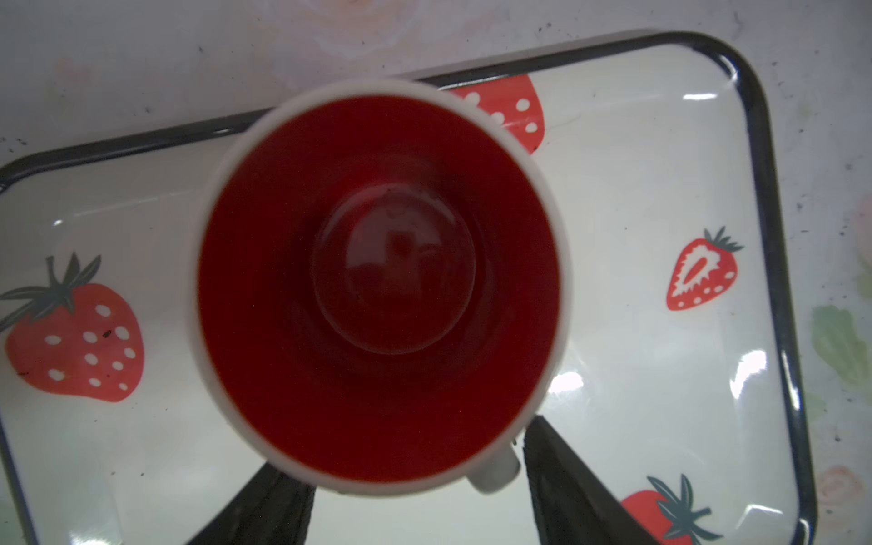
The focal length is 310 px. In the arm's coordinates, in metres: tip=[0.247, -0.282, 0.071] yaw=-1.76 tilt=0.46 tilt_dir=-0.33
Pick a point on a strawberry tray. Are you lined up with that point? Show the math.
Strawberry tray: at (661, 189)
Where the gripper would land: (422, 439)
Offset right in the picture ≈ 0.124 m
Offset up in the picture ≈ 0.084 m
Picture right, in the arm's axes = (cos(yaw), sin(yaw)) = (cos(-1.76), sin(-1.76)) = (-0.188, -0.982)
Picture up, in the arm's axes = (-sin(yaw), cos(yaw)) = (0.982, -0.188)
Move = offset right × picture right + offset up × picture up = 0.124 × (-0.188, -0.982) + 0.084 × (0.982, -0.188) = (0.059, -0.138) m
New position = tip + move = (0.247, -0.282) + (0.059, -0.138) = (0.306, -0.420) m
Length of the move = √(0.059² + (-0.138)²) = 0.150 m
Lined up (within 0.02 m)? 0.150 ≥ 0.02, so no
